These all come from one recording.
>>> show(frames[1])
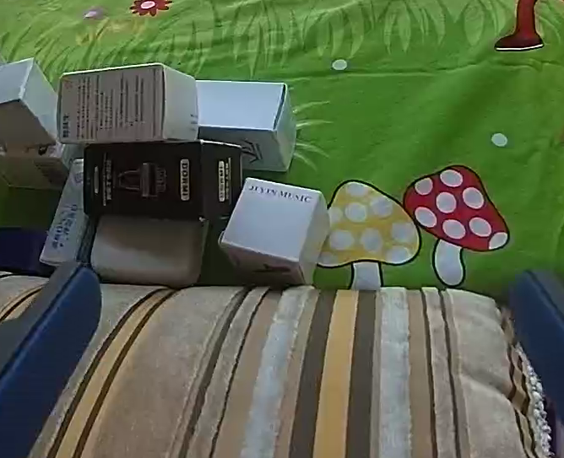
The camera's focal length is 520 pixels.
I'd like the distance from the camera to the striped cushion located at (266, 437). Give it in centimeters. 16.8 cm
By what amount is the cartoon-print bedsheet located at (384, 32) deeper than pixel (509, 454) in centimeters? 18.5 cm
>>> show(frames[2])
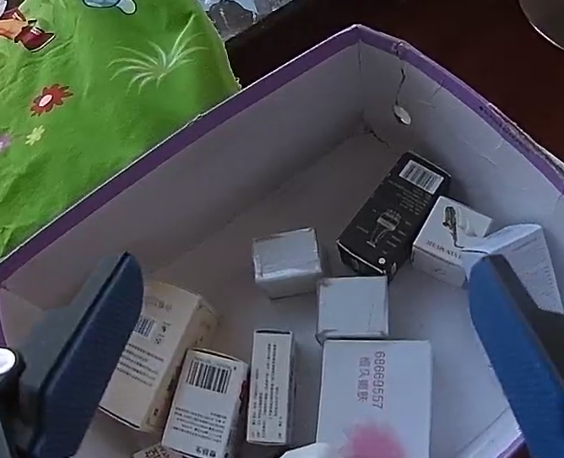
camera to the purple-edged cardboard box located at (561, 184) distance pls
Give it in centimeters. 24.7 cm
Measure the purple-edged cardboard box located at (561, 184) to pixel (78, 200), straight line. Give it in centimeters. 28.0 cm
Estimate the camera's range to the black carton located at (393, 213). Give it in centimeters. 33.7 cm
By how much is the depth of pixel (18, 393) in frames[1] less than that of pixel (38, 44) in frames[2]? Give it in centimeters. 30.6 cm
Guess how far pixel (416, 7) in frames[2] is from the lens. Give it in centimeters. 110.8 cm
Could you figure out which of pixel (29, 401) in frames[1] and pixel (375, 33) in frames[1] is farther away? pixel (375, 33) in frames[1]
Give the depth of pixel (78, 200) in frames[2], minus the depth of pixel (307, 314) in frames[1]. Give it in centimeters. 8.3 cm
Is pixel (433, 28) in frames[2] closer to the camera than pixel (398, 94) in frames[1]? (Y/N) N
